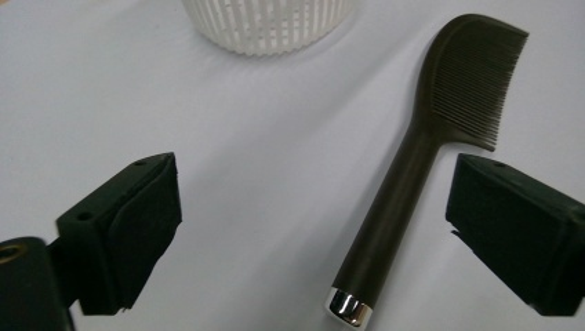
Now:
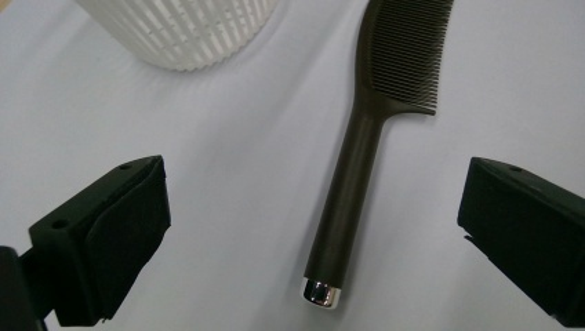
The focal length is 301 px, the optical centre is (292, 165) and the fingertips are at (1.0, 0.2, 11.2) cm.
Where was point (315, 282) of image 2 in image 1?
[345, 293]
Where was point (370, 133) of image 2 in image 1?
[426, 152]
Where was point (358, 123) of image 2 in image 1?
[414, 139]
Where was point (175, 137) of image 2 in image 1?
[216, 121]
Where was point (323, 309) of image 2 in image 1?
[350, 327]
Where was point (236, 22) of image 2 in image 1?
[301, 24]
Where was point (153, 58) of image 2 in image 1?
[214, 36]
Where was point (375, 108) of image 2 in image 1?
[434, 129]
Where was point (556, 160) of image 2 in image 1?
out of view
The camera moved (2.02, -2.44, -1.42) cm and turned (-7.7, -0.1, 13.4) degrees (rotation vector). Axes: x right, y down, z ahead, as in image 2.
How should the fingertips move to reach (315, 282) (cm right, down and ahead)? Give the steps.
In image 1: (345, 293)
Lens distortion: small
Without the rotation = (345, 293) rotated by (7.7, 0.1, -13.4) degrees = (366, 233)
Disparity in x = 366 − 315 = 51 px
Pixels from centre = 366 − 292 = 74 px
Depth = (focal length × move right − pixels from centre × move ahead) ÷ disparity = (301 × 2.02 − 74 × (-1.42)) ÷ 51 = (608.02 − (-105.08)) ÷ 51 = 713.1 ÷ 51 = 14.0 cm
Right of the camera = (x − centre x) × depth ÷ focal length = (315 − 292) × 14.0 ÷ 301 = 1.1 cm
Down from the camera = (y − centre y) × depth ÷ focal length = (282 − 165) × 14.0 ÷ 301 = 5.4 cm
Offset = (right, down, depth) − fingertips = (1.1, 5.4, 14.0) − (1.0, 0.2, 11.2) = (0.1, 5.2, 2.8) cm
Between the fingers? no
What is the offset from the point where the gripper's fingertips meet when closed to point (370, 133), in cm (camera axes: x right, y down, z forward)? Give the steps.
In image 1: (426, 152)
Lens distortion: small
Without the rotation = (426, 152) rotated by (7.7, 0.1, -13.4) degrees = (418, 80)
Disparity in y = 80 − 133 = -53 px
Pixels from centre = 80 − 165 = -85 px
Depth = (focal length × move down − pixels from centre × move ahead) ÷ disparity = (301 × (-2.44) − (-85) × (-1.42)) ÷ (-53) = (-734.44 − 120.7) ÷ (-53) = -855.14 ÷ (-53) = 16.1 cm
Right of the camera = (x − centre x) × depth ÷ focal length = (370 − 292) × 16.1 ÷ 301 = 4.2 cm
Down from the camera = (y − centre y) × depth ÷ focal length = (133 − 165) × 16.1 ÷ 301 = -1.7 cm
Offset = (right, down, depth) − fingertips = (4.2, -1.7, 16.1) − (1.0, 0.2, 11.2) = (3.2, -1.9, 4.9) cm
Between the fingers? no
